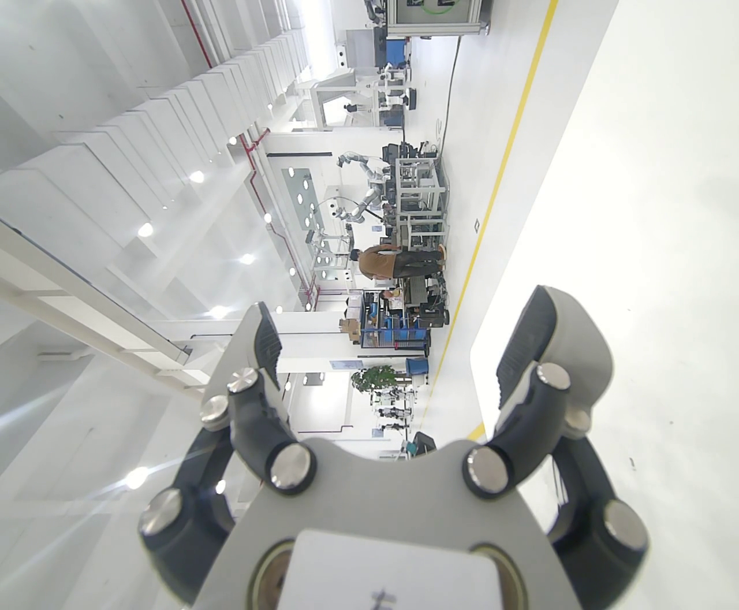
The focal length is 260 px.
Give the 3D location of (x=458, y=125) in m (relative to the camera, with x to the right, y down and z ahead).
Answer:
(0.879, -2.124, 3.396)

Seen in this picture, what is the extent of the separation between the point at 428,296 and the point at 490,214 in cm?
218.1

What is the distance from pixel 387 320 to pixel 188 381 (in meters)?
3.94

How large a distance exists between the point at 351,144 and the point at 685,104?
697.1cm

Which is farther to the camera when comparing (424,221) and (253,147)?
(253,147)

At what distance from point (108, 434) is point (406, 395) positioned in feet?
17.23

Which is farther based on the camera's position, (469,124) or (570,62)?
(469,124)

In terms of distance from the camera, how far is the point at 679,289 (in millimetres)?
230

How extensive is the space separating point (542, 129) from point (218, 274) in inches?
222.87

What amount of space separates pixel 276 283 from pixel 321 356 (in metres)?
2.45

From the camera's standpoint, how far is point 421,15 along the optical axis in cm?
227.4

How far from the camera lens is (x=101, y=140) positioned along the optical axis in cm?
258.6

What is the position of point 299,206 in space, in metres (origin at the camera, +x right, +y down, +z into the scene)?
(-2.494, -2.126, 6.914)

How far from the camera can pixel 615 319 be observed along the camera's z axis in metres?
0.30

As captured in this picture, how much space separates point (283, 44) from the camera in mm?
5311

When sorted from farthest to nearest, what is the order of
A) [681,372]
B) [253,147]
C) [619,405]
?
[253,147] → [619,405] → [681,372]

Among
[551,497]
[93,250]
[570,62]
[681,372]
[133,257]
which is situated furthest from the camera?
[133,257]

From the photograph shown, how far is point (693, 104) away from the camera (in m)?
0.22

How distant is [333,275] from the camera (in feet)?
23.81

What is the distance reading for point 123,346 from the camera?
331.9cm

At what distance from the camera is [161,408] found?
14.691 ft

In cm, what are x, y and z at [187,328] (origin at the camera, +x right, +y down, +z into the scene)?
(-354.8, 75.9, 446.7)

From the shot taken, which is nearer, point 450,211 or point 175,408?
point 450,211
